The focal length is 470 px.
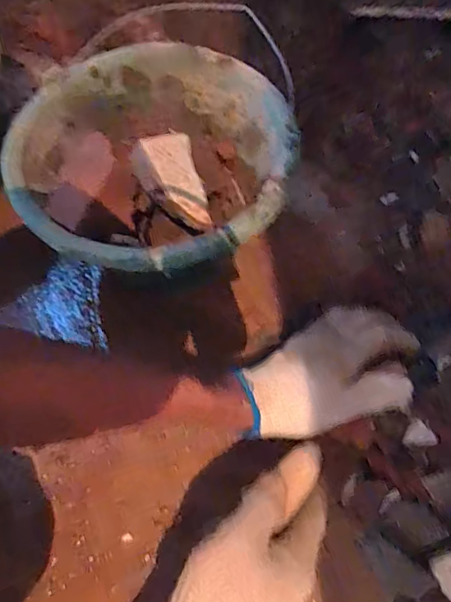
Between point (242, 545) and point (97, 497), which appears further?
point (97, 497)

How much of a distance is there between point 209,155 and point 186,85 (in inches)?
3.28

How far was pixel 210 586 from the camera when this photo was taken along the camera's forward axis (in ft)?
0.992

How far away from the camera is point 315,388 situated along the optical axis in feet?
1.324

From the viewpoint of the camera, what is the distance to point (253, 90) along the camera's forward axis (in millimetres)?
495

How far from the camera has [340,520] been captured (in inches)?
17.01

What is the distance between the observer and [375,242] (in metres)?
0.566

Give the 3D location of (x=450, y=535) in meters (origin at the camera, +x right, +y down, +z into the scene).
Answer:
(0.204, 0.212, 0.415)

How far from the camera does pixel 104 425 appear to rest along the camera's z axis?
0.359 m

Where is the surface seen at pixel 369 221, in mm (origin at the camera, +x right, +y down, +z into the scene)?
(186, -103, 605)

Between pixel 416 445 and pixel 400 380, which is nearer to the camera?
pixel 400 380

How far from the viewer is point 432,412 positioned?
438 millimetres

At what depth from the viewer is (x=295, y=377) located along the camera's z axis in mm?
411

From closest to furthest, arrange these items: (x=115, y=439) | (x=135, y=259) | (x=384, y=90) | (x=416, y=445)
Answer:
1. (x=135, y=259)
2. (x=416, y=445)
3. (x=115, y=439)
4. (x=384, y=90)

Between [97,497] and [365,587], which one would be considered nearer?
[365,587]

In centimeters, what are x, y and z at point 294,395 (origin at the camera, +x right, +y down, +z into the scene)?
(6.0, 8.1, 40.2)

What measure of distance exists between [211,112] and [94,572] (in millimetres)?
481

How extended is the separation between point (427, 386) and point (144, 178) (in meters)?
0.320

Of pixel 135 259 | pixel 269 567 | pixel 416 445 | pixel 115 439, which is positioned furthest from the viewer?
pixel 115 439

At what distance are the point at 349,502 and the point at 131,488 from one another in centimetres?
21.2

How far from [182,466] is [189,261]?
0.692 ft

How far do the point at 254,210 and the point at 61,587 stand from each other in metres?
0.380
